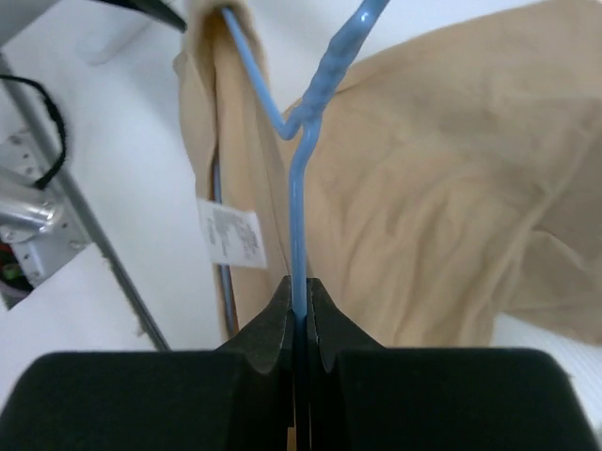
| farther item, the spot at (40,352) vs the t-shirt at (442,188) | the spot at (40,352) |
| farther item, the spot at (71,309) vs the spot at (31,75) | the spot at (31,75) |
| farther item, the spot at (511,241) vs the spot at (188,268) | the spot at (188,268) |
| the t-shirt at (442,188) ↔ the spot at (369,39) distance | 203 millimetres |
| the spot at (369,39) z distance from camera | 428 millimetres |
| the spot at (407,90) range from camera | 405 millimetres |
